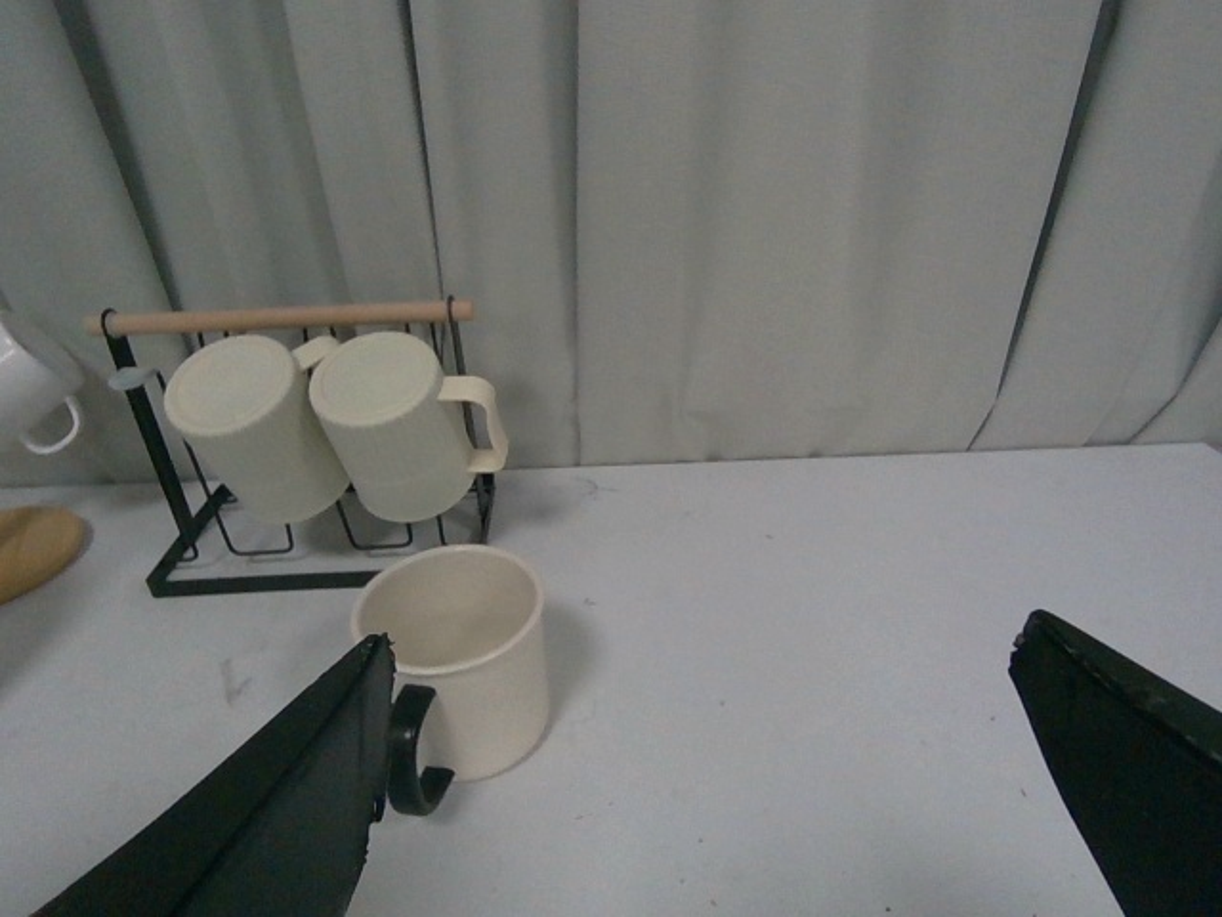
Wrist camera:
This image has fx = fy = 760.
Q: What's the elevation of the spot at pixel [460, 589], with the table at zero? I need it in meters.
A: The spot at pixel [460, 589] is 0.058 m above the table.
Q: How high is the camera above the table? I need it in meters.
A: The lens's height over the table is 0.329 m.
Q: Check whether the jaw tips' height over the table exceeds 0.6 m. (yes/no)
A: no
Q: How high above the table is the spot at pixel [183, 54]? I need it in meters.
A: Relative to the table, the height of the spot at pixel [183, 54] is 0.319 m.
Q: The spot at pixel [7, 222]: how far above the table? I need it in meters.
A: The spot at pixel [7, 222] is 0.226 m above the table.
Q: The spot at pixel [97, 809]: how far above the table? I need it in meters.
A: Measured up from the table, the spot at pixel [97, 809] is at 0.000 m.
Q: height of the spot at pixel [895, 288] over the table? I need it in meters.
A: Measured up from the table, the spot at pixel [895, 288] is at 0.155 m.
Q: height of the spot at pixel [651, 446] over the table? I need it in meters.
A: Measured up from the table, the spot at pixel [651, 446] is at 0.020 m.
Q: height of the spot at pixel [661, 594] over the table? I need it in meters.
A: Relative to the table, the height of the spot at pixel [661, 594] is 0.000 m.
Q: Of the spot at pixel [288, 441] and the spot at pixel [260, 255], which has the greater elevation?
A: Of the spot at pixel [288, 441] and the spot at pixel [260, 255], the spot at pixel [260, 255] is higher.
